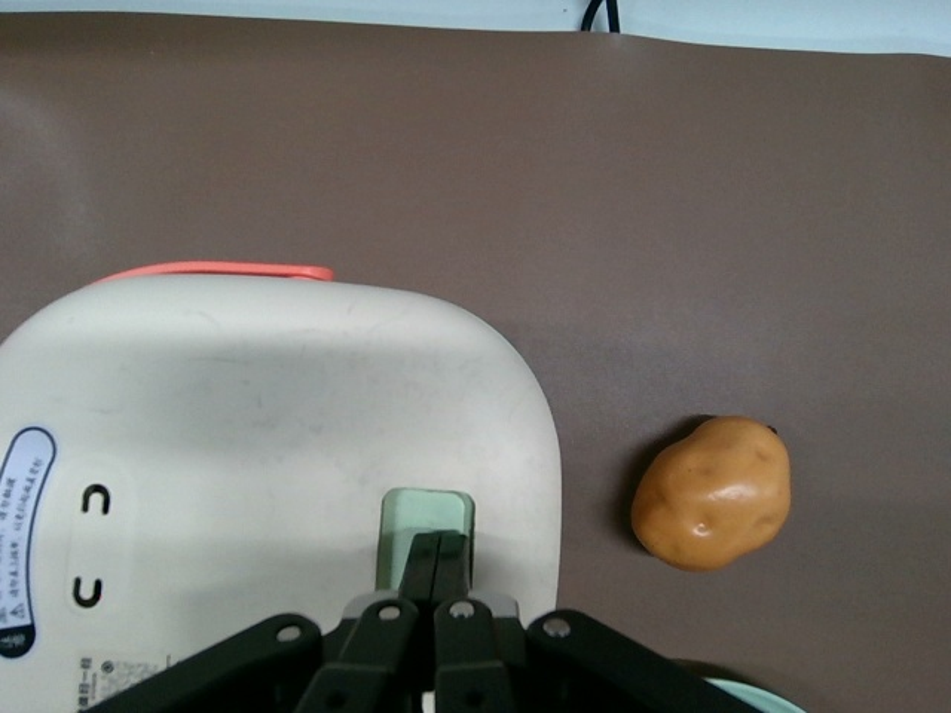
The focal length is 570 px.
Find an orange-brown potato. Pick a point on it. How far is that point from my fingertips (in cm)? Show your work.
Where the fingertips would meet: at (446, 554), depth ~ 15.5 cm
Orange-brown potato: at (711, 493), depth ~ 28.5 cm
Ahead = object depth - fingertip depth = 28.5 - 15.5 = 13.0 cm
Right of the fingertips ~ 12.4 cm
Down from the fingertips ~ 1.5 cm
Distance = sqrt(ahead**2 + right**2 + down**2) = sqrt(13.0**2 + 12.4**2 + 1.5**2) = 18.0 cm
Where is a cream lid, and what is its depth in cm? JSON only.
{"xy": [268, 446], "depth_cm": 15.9}
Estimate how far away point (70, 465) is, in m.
0.160
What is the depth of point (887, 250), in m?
0.345
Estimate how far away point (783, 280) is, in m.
0.345
